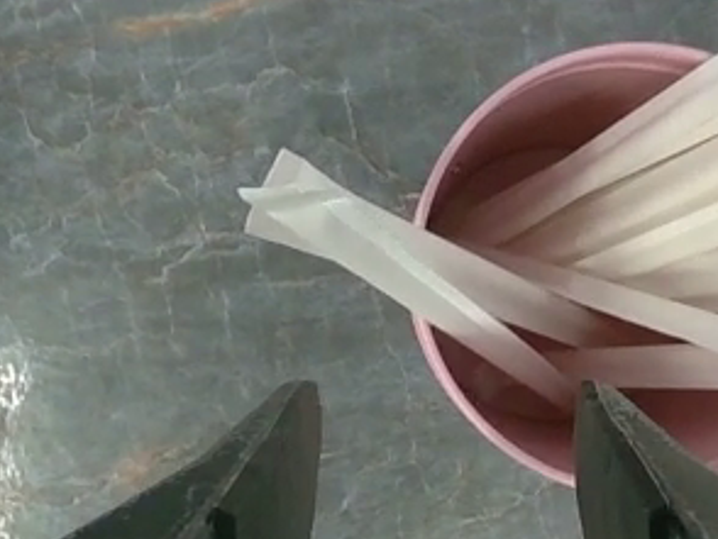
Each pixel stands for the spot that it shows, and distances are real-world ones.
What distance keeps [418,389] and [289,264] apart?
0.069 m

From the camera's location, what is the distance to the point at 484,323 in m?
0.216

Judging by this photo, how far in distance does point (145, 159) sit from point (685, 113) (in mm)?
224

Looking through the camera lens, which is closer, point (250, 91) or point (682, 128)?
point (682, 128)

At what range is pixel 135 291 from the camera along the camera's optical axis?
37.4 centimetres

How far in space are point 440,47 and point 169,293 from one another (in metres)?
0.141

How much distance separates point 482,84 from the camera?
14.54 inches

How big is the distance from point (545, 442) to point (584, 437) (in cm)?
9.5

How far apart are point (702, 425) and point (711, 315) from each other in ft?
0.098

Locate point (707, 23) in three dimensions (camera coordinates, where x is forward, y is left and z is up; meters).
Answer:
(0.365, -0.137, 0.097)

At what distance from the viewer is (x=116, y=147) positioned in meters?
0.376

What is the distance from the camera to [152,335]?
373mm

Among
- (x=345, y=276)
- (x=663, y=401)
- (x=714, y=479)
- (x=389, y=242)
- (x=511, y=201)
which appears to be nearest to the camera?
(x=714, y=479)

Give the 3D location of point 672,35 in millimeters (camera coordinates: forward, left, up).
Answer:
(366, -124, 92)

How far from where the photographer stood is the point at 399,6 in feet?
1.220

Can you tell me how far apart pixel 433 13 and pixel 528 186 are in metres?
0.117

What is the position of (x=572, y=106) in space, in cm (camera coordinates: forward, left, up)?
(24.5, -5.6, 4.3)

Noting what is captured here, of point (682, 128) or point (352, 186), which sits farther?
point (352, 186)

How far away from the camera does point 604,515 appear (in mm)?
121

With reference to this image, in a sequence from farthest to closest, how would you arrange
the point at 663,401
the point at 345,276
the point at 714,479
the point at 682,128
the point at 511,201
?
1. the point at 345,276
2. the point at 511,201
3. the point at 663,401
4. the point at 682,128
5. the point at 714,479

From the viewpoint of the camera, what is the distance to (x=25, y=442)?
37.4cm

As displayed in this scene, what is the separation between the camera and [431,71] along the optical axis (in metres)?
0.370

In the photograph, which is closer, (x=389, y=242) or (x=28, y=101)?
(x=389, y=242)
